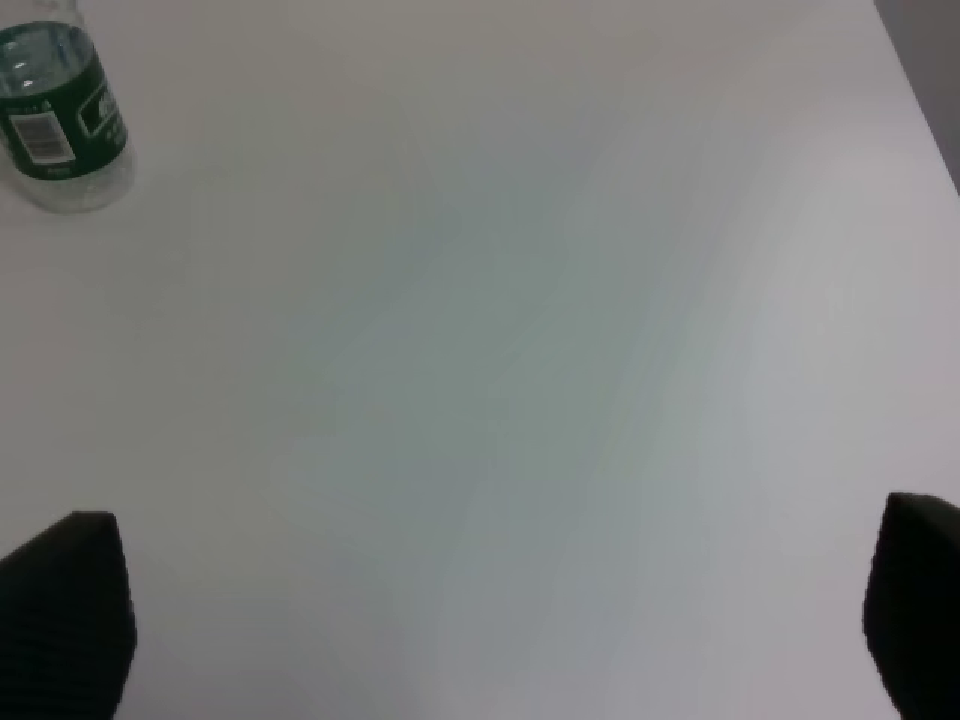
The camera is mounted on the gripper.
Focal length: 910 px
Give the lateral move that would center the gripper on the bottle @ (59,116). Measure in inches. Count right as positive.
-6.5
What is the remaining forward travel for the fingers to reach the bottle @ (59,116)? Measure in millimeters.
289
